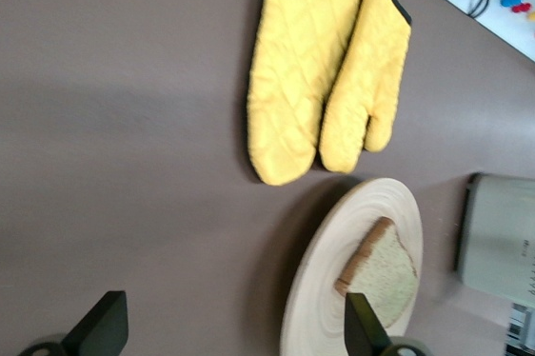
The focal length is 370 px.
fingertip plane to the bread near x=380, y=270:
11.8 inches.
lateral correction for the bread near x=380, y=270:
Right 6.5 inches.
